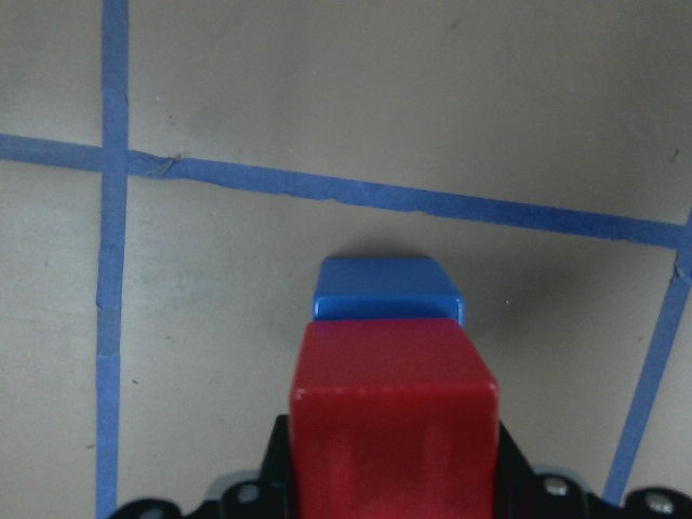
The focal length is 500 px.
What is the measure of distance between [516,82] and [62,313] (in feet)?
0.681

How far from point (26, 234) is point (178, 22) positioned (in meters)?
0.105

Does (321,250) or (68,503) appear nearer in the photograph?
(321,250)

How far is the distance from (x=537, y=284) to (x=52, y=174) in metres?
0.202

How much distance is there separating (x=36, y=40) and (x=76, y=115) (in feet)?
0.097

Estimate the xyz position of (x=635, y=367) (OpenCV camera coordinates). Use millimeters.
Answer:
(127, 48, 222)

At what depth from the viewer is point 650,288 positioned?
21.2cm

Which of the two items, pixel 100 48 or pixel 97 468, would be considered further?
pixel 97 468

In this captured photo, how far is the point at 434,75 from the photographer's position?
0.625 ft

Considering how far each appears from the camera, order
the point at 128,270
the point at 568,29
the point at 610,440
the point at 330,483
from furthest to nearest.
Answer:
the point at 610,440 > the point at 128,270 > the point at 568,29 > the point at 330,483

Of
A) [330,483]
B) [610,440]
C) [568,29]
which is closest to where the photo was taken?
[330,483]

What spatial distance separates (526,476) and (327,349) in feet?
0.197

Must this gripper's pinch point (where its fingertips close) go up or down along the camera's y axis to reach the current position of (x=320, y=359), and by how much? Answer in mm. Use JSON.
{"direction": "up", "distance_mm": 30}

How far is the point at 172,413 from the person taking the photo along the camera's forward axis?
8.89 inches

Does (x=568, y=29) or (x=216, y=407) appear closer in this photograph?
(x=568, y=29)

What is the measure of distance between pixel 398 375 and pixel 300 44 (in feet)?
0.419

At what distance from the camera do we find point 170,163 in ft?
0.650

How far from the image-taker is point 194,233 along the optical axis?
20.5cm

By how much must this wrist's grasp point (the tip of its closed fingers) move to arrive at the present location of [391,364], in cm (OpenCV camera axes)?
(0.0, -2.9, -2.4)

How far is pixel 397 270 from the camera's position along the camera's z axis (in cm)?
18.9

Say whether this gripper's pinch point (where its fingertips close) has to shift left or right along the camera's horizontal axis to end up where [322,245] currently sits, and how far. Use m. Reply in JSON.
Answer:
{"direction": "left", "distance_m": 0.022}

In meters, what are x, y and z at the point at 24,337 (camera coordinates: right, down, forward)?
(-0.140, 0.034, 0.216)

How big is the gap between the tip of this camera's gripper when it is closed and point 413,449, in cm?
3.3

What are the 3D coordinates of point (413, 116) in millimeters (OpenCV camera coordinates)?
(25, -55, 194)

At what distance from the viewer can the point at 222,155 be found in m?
0.197

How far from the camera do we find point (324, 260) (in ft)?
0.678

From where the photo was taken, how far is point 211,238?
0.675ft
